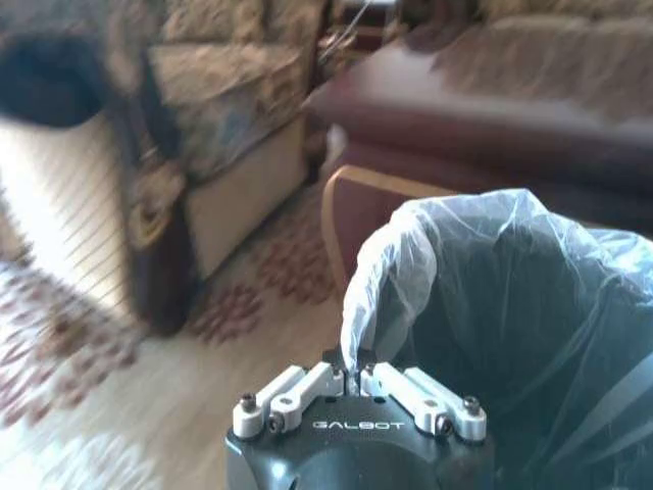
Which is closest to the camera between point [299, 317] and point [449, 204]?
point [449, 204]
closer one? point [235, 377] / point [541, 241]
point [541, 241]
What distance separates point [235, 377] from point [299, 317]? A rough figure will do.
0.21 metres
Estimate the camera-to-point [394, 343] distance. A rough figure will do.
0.24 metres
